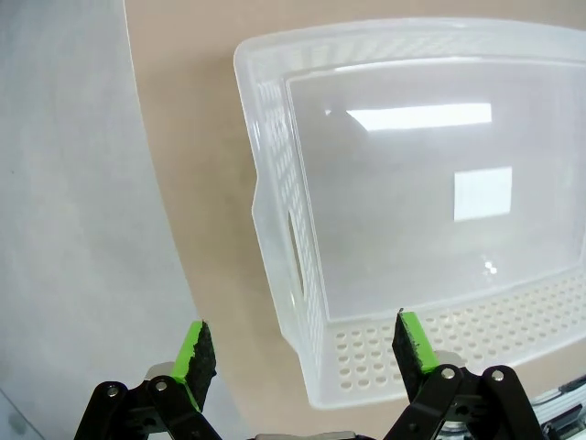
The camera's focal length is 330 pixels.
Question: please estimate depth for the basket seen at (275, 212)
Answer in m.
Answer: 0.148 m

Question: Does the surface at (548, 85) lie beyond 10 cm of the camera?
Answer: yes

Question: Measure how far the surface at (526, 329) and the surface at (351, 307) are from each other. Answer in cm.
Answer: 14.4 cm

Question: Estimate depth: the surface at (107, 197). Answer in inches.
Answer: 45.2 in

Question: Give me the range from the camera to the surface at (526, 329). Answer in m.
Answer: 0.200 m

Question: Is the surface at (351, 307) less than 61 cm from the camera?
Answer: yes

